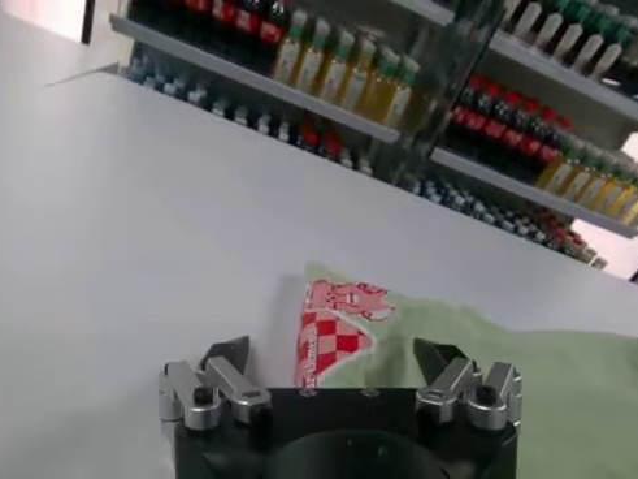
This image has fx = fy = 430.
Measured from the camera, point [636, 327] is 533 mm away.
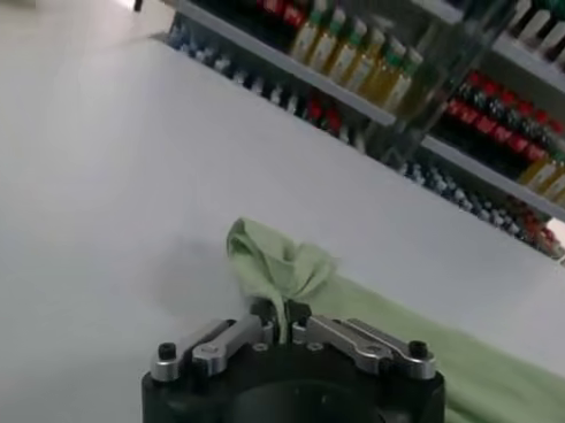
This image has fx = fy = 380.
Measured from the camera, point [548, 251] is 1559 mm away.
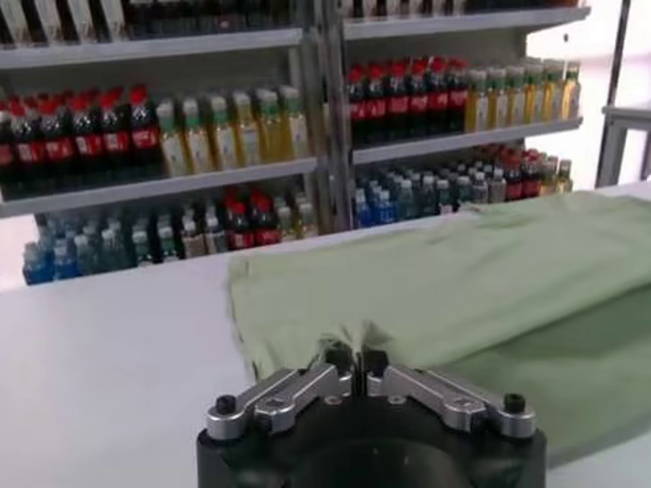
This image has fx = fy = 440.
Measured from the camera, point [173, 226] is 1382 mm away.
